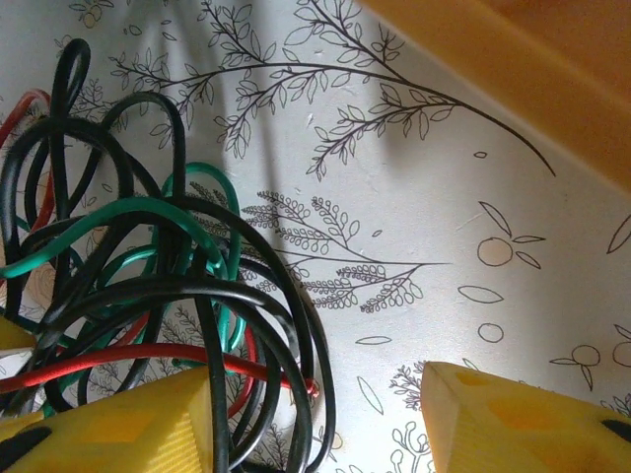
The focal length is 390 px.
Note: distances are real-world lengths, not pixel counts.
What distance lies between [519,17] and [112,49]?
0.125 m

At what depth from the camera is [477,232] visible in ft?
0.333

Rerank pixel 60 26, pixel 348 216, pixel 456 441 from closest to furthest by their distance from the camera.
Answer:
pixel 456 441 < pixel 348 216 < pixel 60 26

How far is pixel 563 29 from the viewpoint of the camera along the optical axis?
0.083 meters

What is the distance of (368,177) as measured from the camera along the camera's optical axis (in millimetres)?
109

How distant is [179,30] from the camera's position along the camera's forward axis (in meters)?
0.120

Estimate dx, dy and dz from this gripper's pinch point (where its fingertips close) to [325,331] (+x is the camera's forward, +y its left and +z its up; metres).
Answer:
(0.029, -0.001, 0.005)

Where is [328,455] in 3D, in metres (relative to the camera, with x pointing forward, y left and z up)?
(0.130, -0.004, -0.075)

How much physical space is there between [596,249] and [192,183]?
0.118m

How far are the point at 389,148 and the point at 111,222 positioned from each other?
7.4 centimetres

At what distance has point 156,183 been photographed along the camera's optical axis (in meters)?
0.127

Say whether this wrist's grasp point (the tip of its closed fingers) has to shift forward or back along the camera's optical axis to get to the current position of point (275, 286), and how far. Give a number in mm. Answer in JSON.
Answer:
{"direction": "forward", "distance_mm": 32}

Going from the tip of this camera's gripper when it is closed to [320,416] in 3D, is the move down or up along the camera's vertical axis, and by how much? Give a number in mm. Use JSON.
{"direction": "down", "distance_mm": 24}

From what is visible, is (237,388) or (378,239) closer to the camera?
(378,239)

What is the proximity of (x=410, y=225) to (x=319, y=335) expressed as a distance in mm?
45

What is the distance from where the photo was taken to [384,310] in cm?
11.4

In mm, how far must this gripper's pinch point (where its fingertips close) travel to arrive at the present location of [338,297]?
31

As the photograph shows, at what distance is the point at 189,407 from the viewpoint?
0.233ft

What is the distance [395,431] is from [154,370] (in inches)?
3.71

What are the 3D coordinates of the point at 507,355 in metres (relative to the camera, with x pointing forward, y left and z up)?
(0.104, -0.052, -0.033)

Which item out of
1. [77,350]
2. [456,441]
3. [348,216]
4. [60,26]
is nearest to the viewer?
[456,441]

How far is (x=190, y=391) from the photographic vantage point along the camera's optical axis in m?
0.075

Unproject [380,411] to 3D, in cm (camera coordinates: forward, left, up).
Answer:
(12.0, -1.9, -5.5)

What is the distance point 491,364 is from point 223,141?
0.103 metres

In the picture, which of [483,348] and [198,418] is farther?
[483,348]

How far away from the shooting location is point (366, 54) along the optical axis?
0.338ft
